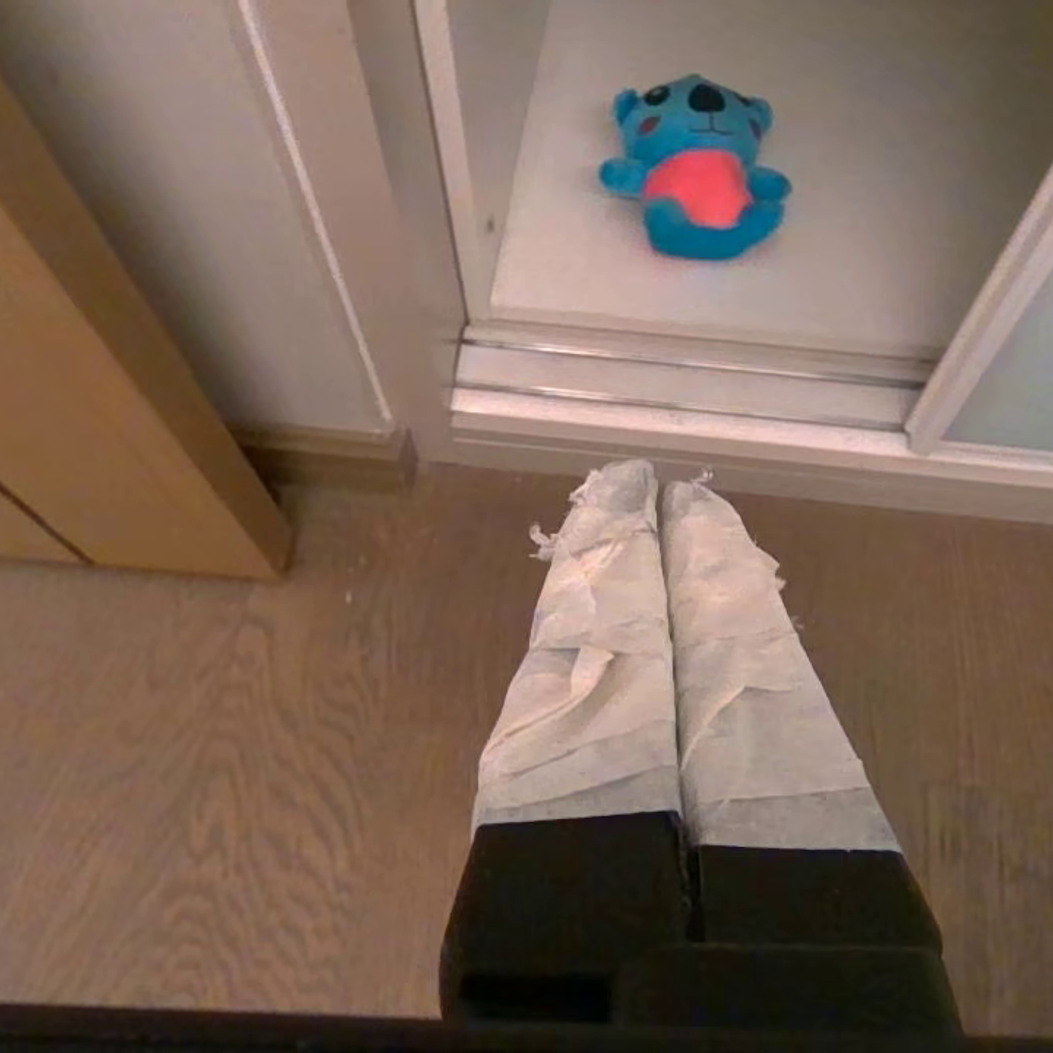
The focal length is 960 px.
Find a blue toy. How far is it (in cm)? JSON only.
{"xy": [696, 126], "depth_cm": 77.2}
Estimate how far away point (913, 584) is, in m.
0.735
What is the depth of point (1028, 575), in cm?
73.5
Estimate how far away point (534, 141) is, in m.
0.873
